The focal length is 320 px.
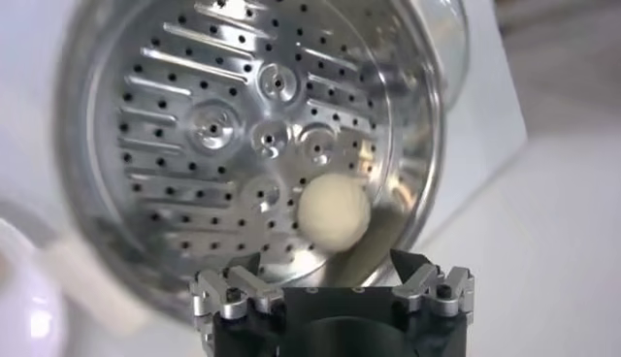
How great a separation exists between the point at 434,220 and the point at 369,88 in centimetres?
35.7

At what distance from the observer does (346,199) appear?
28.7 centimetres

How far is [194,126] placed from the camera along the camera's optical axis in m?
0.267

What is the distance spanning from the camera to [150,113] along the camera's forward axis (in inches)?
9.90

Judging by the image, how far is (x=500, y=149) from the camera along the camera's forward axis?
65.8 centimetres

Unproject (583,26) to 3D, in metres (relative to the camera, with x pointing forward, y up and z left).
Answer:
(1.076, 0.535, -0.919)

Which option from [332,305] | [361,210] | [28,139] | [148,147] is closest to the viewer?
[332,305]

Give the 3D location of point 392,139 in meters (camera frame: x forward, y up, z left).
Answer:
(0.353, 0.050, -0.088)

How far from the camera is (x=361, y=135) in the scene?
13.39 inches

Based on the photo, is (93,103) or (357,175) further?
(357,175)

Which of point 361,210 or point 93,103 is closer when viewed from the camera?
point 93,103

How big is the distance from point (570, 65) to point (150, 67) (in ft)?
3.664

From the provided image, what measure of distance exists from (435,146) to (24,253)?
42.7cm

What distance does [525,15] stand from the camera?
1159 millimetres

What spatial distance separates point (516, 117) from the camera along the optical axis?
66.7 centimetres

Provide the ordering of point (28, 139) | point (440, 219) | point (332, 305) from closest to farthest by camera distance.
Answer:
point (332, 305) < point (28, 139) < point (440, 219)

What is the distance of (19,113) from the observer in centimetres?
32.6

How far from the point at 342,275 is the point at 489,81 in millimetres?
537

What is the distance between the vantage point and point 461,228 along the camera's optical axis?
1.971 ft

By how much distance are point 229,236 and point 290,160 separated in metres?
0.091

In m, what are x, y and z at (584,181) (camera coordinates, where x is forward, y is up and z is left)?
(0.556, 0.004, -0.478)

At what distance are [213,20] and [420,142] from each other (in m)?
0.216
